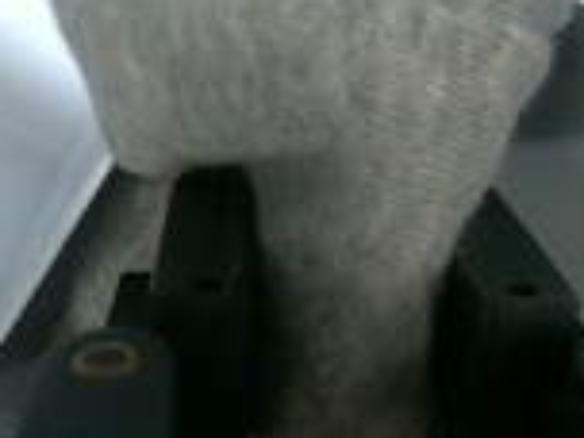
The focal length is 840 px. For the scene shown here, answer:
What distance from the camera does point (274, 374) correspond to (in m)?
0.090

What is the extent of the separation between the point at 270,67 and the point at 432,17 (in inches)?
0.62

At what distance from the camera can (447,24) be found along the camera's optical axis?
0.252ft

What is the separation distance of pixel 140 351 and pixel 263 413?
25mm

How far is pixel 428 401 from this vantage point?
91 millimetres

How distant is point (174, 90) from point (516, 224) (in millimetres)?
39

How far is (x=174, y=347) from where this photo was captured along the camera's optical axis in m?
0.076

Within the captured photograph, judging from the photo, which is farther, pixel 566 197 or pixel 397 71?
pixel 566 197

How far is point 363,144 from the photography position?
81 millimetres

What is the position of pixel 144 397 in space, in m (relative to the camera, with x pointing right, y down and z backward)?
(-0.012, 0.014, -0.065)

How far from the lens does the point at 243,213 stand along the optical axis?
0.286 feet

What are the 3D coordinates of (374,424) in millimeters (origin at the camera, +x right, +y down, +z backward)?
(9, 22, -89)

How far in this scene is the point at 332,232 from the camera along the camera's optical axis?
84 millimetres

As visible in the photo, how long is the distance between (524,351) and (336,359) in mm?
20

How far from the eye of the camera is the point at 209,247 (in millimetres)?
80

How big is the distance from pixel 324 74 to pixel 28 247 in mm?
66

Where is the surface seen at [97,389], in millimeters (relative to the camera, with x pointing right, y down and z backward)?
(-15, 14, -66)

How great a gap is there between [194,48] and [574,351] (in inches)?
1.80

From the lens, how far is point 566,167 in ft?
0.405
